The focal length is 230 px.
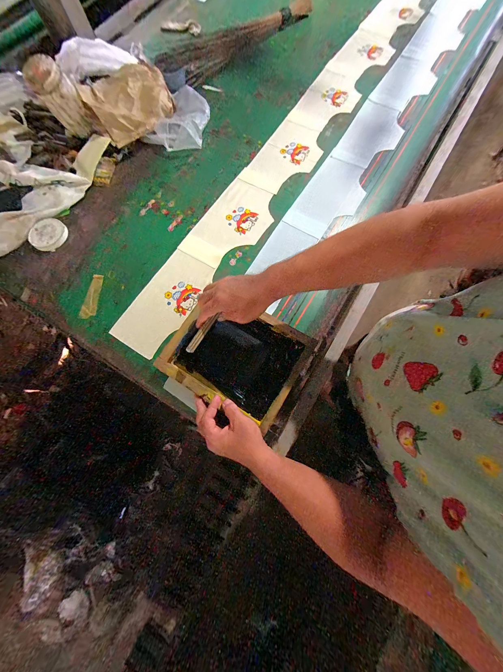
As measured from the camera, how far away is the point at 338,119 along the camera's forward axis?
0.703 metres

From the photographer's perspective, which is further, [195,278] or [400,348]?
[195,278]

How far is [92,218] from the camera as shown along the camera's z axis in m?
0.635

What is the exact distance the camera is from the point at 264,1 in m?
0.916

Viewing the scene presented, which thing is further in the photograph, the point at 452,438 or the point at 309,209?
the point at 309,209

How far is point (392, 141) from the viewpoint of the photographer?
684 millimetres

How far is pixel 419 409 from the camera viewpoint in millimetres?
296

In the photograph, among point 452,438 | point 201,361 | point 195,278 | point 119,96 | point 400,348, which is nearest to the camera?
point 452,438

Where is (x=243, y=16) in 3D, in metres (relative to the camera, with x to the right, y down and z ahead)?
(-0.031, -1.316, 0.945)

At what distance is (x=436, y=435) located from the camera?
0.262 metres

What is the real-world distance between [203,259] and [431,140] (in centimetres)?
96.4

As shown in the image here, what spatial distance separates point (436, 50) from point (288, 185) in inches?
29.79

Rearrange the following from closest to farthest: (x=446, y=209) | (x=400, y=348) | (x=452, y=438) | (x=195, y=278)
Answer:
(x=452, y=438) < (x=446, y=209) < (x=400, y=348) < (x=195, y=278)

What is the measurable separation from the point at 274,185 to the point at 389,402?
62.4 cm

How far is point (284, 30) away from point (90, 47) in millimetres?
657

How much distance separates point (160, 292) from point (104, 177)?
0.411 metres

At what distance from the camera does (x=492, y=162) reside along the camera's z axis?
159.3 centimetres

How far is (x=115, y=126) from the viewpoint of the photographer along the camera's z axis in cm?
64.8

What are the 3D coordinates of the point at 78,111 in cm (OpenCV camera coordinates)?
(-47.4, -61.4, 62.6)

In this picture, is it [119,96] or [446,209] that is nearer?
[446,209]

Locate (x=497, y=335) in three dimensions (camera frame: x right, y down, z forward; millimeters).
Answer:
(256, 0, 239)

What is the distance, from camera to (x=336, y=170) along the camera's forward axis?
65.0 cm

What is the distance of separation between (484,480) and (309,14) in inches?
56.68
